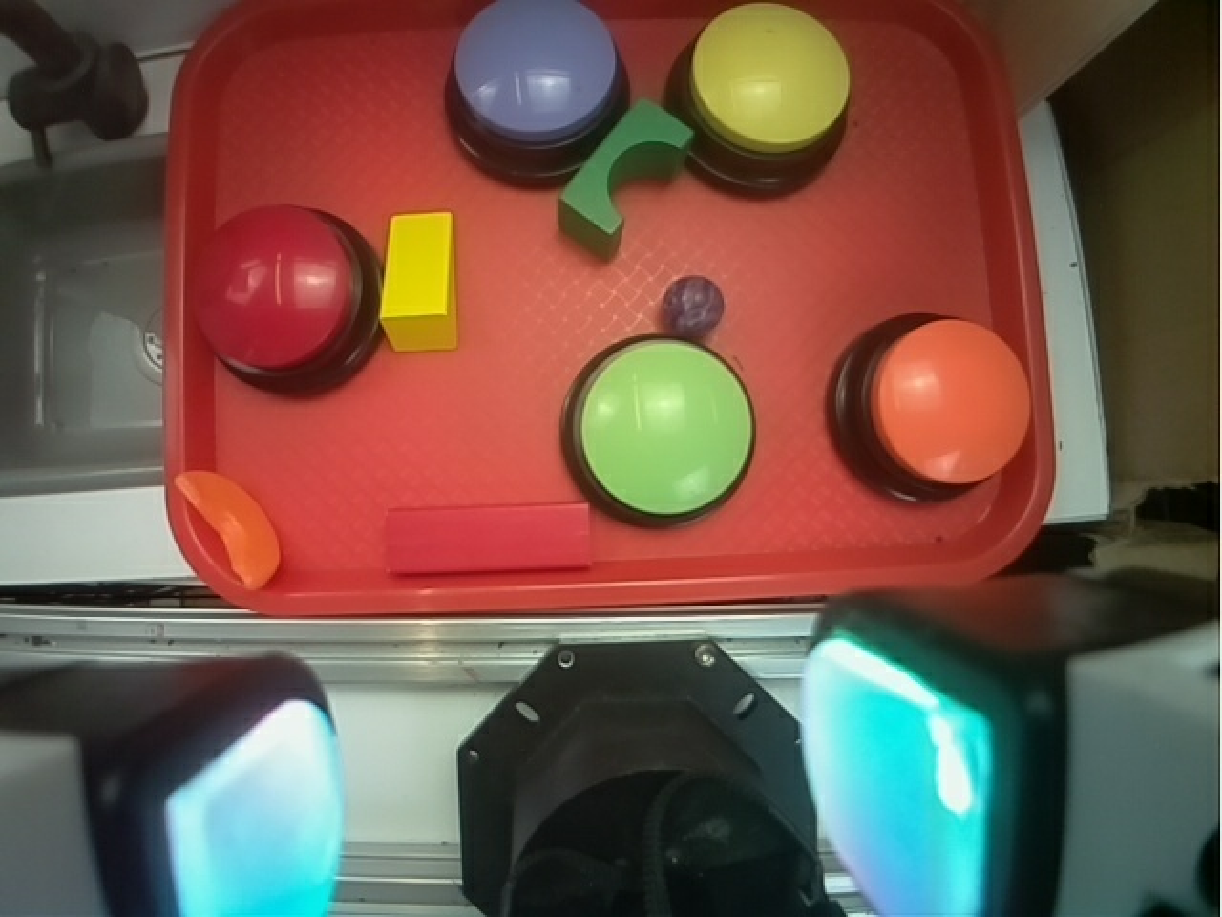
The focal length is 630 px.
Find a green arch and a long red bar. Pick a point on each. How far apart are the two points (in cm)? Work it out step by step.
Green arch: pixel (621, 174), depth ~ 28.3 cm
Long red bar: pixel (487, 539), depth ~ 27.6 cm
Offset across the image ~ 17.5 cm
Depth offset = 28.3 - 27.6 = 0.7 cm
Straight-line distance = sqrt(offset across the image**2 + depth offset**2) = sqrt(17.5**2 + 0.7**2) = 17.5 cm
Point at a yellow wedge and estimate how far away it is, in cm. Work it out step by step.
Pixel: (421, 279)
Edge pixels: (419, 214), (419, 352)
Size in pixels = 352 - 214 = 138 px
Real size ~ 6.2 cm
Depth = focal length * real size / size in pixels = 630 * 6.2 / 138 = 28.3 cm
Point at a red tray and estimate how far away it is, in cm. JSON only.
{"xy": [209, 230], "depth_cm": 29.3}
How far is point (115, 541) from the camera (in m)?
0.294
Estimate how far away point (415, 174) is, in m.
0.297
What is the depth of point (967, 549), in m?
0.285
